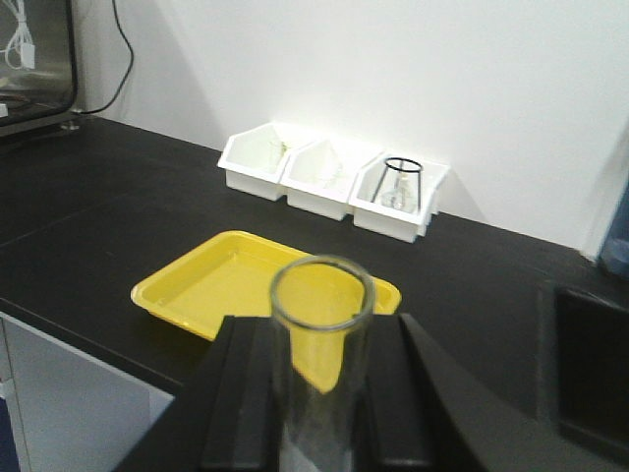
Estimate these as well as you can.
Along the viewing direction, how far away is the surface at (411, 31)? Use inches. 41.7 inches
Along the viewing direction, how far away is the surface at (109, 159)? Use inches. 47.4 inches
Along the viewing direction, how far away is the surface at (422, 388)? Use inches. 3.6 inches
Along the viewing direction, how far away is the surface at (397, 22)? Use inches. 41.8 inches
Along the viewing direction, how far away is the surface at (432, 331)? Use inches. 28.7 inches
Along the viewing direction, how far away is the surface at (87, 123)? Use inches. 57.2 inches
